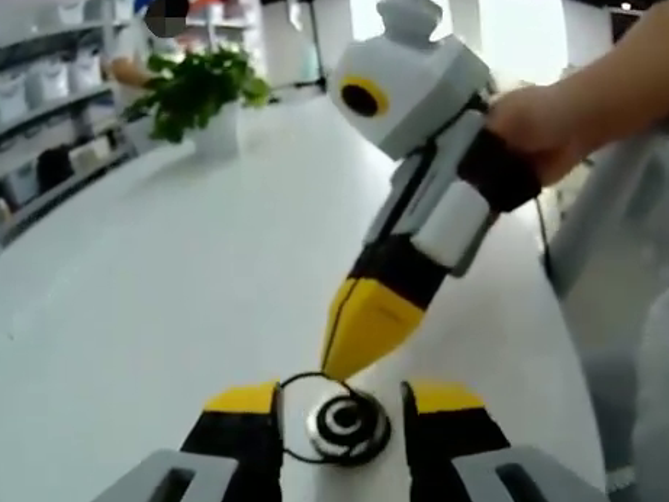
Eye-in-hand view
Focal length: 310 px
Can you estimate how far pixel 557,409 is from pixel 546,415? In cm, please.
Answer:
0.9cm
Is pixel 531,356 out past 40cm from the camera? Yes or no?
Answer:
no
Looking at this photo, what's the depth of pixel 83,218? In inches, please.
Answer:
21.1in
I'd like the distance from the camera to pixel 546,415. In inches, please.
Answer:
5.1in
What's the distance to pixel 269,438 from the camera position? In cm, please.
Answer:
7.2cm
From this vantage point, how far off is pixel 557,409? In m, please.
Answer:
0.130m
